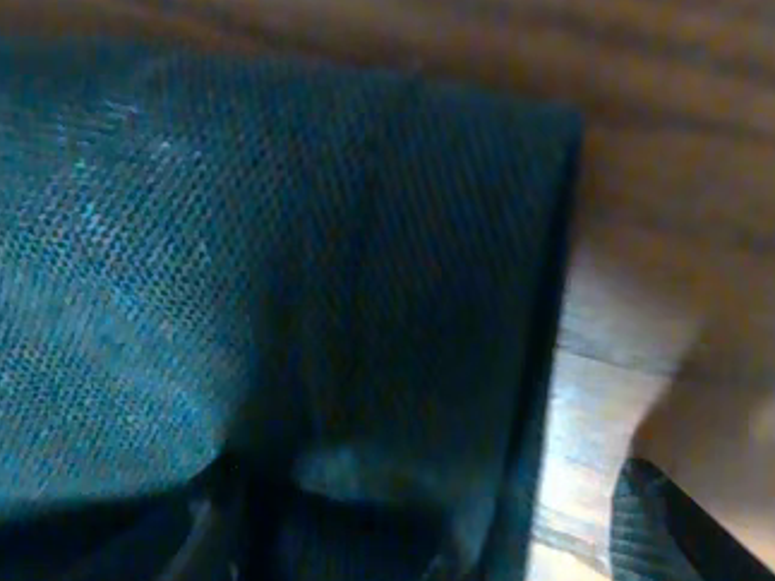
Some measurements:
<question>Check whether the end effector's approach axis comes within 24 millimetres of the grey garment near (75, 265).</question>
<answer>nope</answer>
